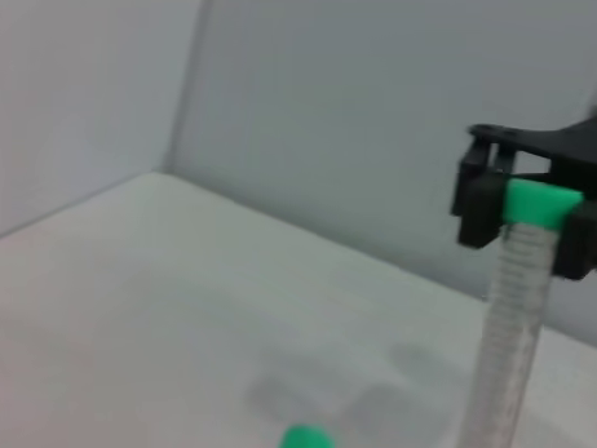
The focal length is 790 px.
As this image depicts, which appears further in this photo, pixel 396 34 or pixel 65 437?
pixel 396 34

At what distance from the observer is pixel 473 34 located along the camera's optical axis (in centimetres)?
73.2

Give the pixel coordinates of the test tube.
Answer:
(500, 363)

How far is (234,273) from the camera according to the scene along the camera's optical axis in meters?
0.67

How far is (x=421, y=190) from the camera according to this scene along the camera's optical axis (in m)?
0.79

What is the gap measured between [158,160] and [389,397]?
0.39 metres

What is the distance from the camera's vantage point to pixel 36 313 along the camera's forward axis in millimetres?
523

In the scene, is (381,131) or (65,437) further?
(381,131)

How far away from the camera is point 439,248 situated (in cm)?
80.1

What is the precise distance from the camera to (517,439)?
568mm

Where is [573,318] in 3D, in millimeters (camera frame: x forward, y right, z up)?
(782, 273, -94)

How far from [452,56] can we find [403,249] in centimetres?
20.1

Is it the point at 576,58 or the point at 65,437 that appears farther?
the point at 576,58

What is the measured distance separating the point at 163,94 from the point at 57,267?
25.3cm

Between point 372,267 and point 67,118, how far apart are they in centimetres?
32.3

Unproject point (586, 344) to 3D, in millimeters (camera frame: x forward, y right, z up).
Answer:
(772, 282, -118)

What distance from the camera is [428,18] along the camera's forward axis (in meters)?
0.74

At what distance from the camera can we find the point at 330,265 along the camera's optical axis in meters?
0.75
